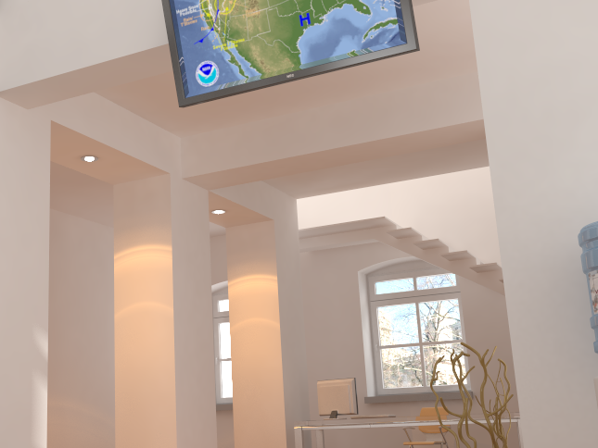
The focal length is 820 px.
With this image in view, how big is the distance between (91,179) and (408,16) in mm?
5423

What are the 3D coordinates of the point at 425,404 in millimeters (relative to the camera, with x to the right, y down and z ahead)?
(1537, 2212, 10270)

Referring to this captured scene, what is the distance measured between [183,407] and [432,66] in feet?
11.5

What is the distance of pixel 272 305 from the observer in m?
9.22

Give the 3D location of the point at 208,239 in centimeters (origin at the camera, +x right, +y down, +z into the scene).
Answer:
(-88, 15, 789)

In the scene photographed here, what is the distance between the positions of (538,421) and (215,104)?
13.6 feet

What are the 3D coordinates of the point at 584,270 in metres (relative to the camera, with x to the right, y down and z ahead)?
(1.14, 0.19, 3.41)

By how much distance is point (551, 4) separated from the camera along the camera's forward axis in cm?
398

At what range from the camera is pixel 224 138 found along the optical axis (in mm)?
7475

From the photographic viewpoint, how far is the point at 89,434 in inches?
390

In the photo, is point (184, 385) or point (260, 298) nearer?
point (184, 385)

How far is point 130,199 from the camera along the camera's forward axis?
24.7 feet

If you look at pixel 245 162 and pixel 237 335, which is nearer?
pixel 245 162

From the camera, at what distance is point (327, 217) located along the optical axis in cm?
1126

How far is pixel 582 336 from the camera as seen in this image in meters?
3.65

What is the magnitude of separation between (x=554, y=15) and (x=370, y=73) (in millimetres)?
2642

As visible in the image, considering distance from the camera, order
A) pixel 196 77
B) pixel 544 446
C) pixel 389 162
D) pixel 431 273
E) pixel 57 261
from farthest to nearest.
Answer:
pixel 431 273, pixel 57 261, pixel 389 162, pixel 196 77, pixel 544 446

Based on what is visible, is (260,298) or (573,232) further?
(260,298)

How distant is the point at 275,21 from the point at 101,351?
275 inches

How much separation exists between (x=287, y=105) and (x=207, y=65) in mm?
2529

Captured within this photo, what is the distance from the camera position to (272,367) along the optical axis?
908 cm

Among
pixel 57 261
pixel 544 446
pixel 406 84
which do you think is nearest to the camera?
pixel 544 446

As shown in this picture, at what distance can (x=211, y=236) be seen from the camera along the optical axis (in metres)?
11.9
